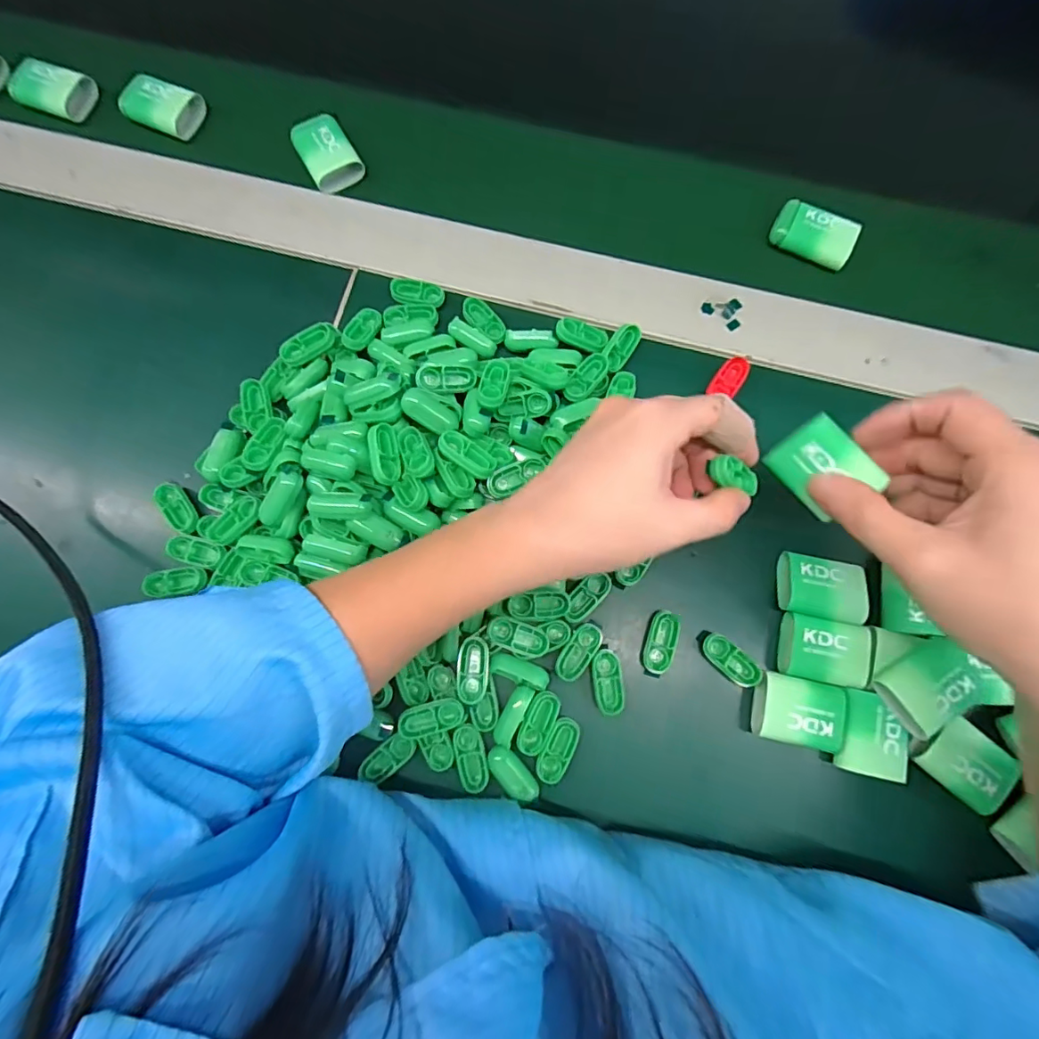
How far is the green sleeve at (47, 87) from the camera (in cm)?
37.6
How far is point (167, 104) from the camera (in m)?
0.364
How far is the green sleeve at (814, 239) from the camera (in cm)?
34.0
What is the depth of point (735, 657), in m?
0.286
